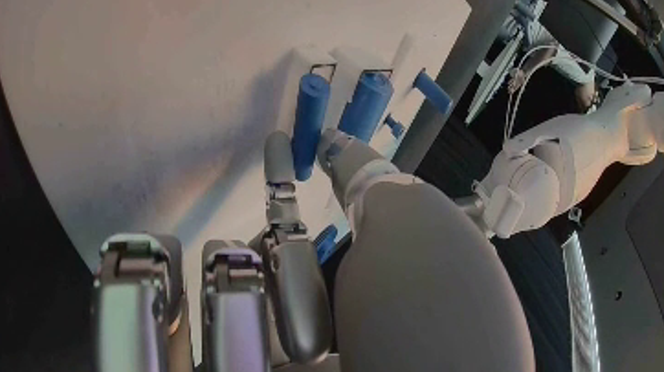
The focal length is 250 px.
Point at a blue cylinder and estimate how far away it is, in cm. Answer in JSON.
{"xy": [373, 92], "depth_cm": 13.2}
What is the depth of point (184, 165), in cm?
10.1
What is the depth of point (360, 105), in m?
0.138
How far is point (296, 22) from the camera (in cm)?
9.8
